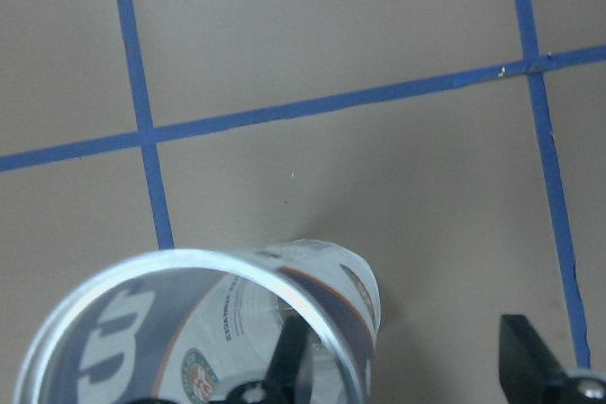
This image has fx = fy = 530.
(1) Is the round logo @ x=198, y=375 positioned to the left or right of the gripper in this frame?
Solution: left
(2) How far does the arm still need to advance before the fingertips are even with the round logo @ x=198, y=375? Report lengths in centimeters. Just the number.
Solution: 4
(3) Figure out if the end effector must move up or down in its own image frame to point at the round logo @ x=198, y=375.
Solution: down
